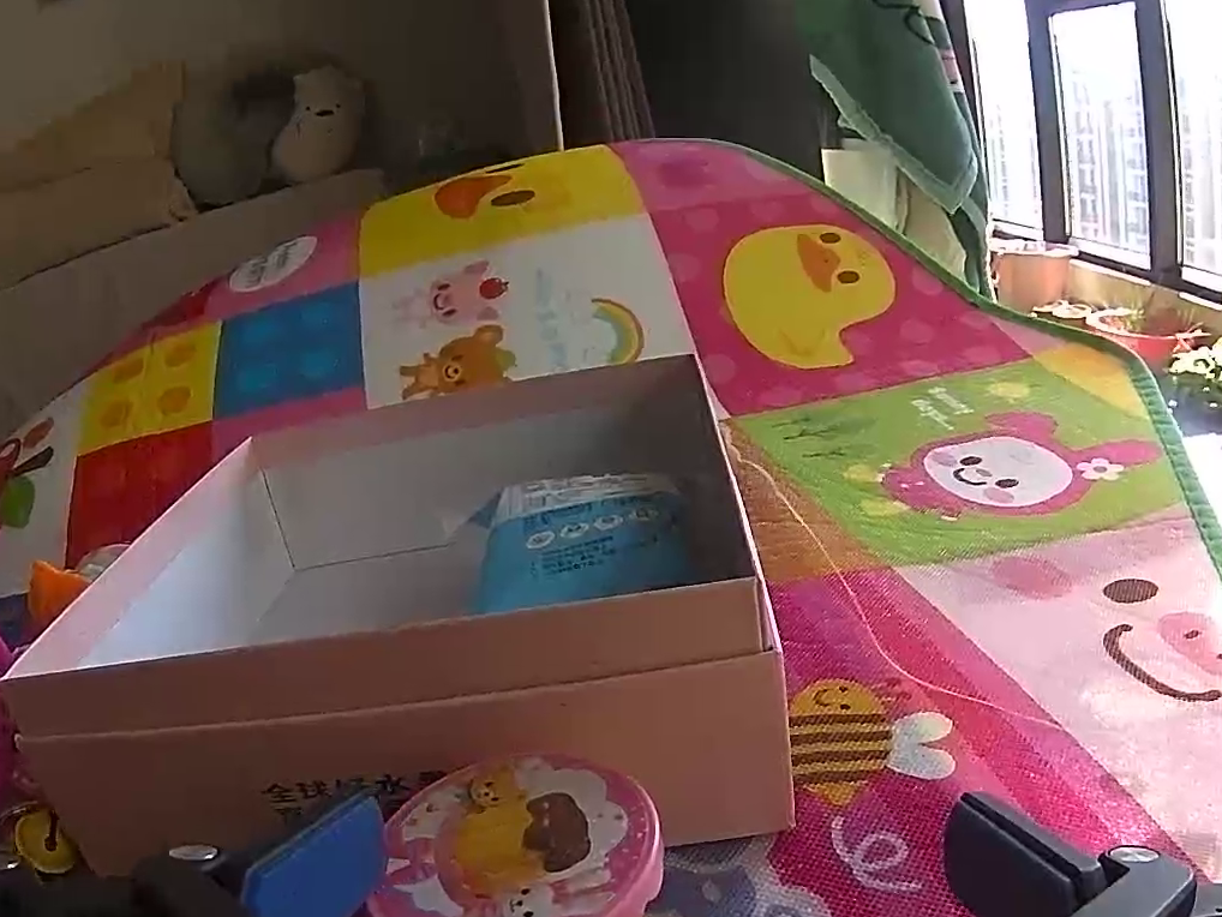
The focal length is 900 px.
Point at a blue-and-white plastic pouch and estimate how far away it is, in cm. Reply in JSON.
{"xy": [579, 540], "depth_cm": 26.3}
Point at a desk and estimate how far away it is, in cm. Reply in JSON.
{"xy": [1008, 613], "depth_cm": 28.8}
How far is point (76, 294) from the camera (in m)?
1.102
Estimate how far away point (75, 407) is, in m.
0.511
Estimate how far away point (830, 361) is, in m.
0.533
